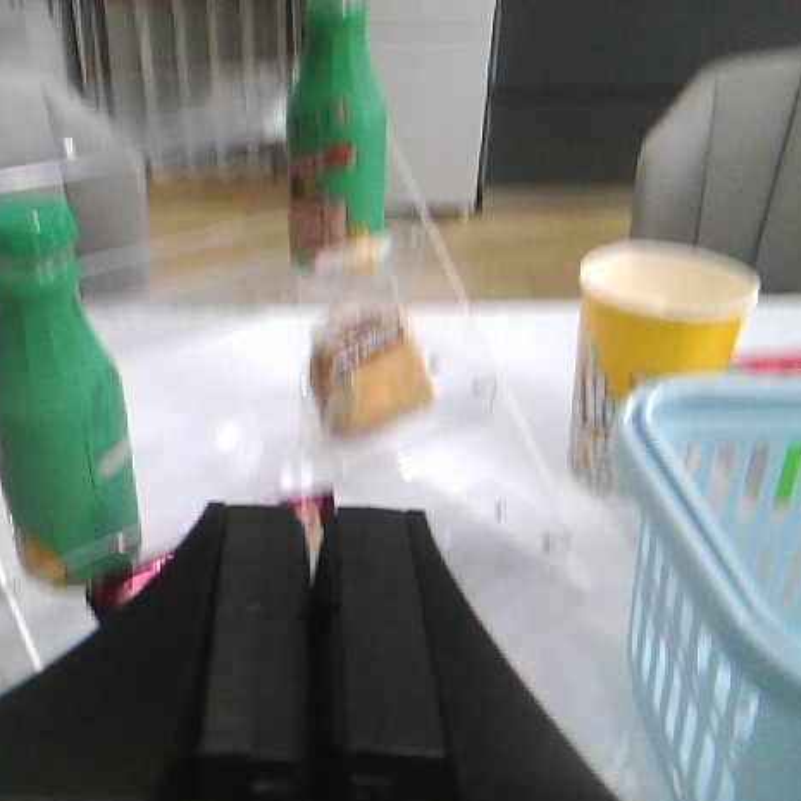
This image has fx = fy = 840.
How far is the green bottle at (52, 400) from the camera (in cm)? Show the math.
True size ~ 19.1 cm
Opposite edges: (13, 202), (89, 581)
Size in pixels = sqrt((89 - 13)**2 + (581 - 202)**2) = 387 px
Depth = focal length * true size / size in pixels = 840 * 19.1 / 387 = 41.5 cm
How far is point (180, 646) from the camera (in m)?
0.081
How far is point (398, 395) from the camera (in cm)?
55.0
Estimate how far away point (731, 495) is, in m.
0.481
